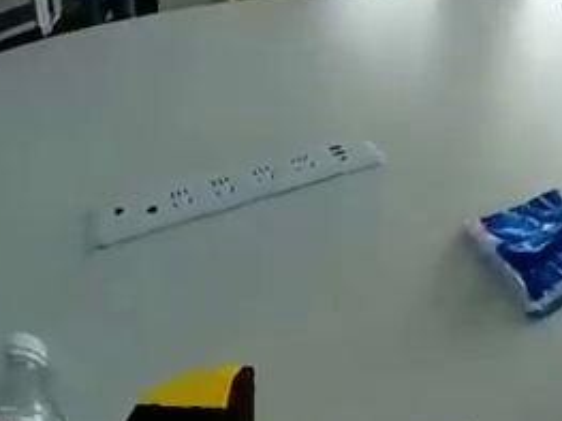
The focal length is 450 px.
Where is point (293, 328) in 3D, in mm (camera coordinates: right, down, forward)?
(6, 81, 307)

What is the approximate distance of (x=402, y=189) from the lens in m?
0.414

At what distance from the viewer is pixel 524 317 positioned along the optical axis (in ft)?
0.963

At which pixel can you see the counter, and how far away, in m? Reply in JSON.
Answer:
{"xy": [368, 90], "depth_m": 0.564}

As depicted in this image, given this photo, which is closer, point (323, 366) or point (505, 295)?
point (323, 366)

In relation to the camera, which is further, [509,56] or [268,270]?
[509,56]

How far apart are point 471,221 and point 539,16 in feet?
2.874

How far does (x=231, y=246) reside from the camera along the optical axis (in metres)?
0.366

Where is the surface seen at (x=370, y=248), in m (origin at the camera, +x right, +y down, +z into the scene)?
(0.072, 0.031, 0.359)

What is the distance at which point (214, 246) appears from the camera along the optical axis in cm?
36.8

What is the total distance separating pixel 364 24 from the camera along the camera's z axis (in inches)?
30.10

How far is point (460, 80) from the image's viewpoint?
1.936ft

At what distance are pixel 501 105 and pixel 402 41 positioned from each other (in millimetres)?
242

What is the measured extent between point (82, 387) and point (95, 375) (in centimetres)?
1.4

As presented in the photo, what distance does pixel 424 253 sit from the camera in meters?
0.352

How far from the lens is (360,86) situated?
572mm

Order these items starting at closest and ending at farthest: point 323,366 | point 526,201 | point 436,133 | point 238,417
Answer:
point 238,417 < point 323,366 < point 526,201 < point 436,133

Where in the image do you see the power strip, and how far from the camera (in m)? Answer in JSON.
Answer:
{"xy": [236, 191], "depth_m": 0.418}

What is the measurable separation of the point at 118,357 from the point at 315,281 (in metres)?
0.159
